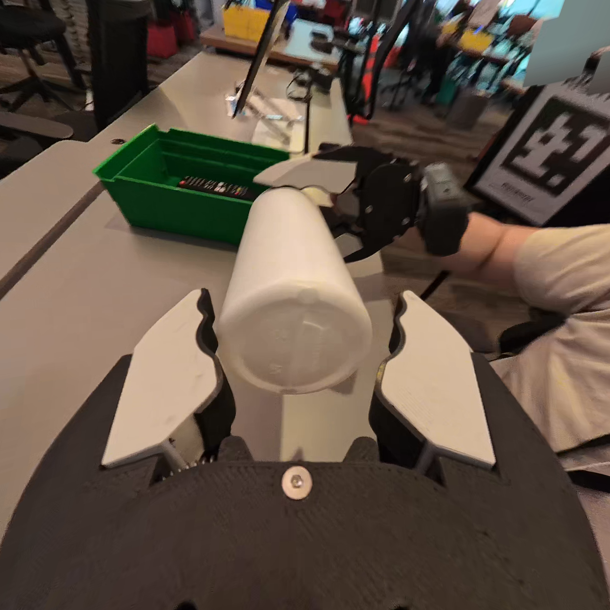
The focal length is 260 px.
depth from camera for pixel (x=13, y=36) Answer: about 5.4 feet
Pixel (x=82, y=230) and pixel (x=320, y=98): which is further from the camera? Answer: pixel (x=320, y=98)
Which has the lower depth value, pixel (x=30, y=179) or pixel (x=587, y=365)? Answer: pixel (x=587, y=365)
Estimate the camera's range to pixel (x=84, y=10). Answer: about 11.9 feet
